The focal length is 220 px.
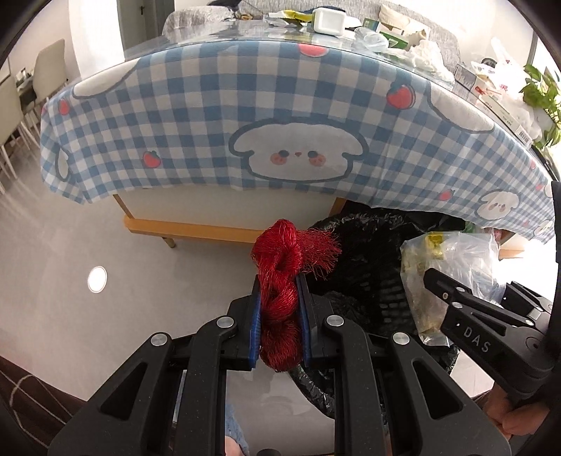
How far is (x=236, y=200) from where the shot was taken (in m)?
0.311

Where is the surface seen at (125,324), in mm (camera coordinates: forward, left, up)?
(411, 393, -242)

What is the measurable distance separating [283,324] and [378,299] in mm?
385

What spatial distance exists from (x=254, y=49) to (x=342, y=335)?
17.6 cm

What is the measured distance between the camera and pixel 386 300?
387mm

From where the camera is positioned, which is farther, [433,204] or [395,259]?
[395,259]

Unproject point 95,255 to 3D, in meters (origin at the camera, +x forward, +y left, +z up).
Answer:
(0.496, 0.579, -0.079)

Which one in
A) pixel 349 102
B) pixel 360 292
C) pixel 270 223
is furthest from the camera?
pixel 360 292

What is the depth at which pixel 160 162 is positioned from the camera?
20.2 cm

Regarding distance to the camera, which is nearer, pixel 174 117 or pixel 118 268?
pixel 174 117

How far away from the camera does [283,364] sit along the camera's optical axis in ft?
0.283

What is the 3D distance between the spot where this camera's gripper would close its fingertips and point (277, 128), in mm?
128

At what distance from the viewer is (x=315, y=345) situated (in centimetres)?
6.8

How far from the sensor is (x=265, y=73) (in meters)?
0.128

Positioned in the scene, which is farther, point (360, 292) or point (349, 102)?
point (360, 292)

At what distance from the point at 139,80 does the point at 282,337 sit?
0.707 feet

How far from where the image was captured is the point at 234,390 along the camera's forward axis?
1.201 feet

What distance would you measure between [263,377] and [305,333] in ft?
1.401

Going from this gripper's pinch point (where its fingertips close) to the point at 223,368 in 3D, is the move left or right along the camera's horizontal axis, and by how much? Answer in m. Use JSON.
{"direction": "left", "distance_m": 0.019}

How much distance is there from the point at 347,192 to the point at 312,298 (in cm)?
17.1

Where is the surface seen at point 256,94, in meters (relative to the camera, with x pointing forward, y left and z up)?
(0.144, 0.017, 0.105)

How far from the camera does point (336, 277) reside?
0.419 m

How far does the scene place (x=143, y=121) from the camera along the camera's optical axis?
0.157 meters

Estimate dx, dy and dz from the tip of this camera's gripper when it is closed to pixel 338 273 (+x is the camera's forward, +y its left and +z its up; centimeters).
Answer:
(26.9, -11.6, -4.8)

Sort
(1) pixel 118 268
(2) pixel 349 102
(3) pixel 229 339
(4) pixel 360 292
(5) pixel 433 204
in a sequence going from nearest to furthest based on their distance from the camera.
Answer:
(3) pixel 229 339 < (2) pixel 349 102 < (5) pixel 433 204 < (4) pixel 360 292 < (1) pixel 118 268

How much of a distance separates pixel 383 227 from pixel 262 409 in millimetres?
441

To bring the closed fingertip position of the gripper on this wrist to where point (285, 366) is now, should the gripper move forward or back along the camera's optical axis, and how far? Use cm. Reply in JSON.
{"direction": "back", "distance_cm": 4.3}
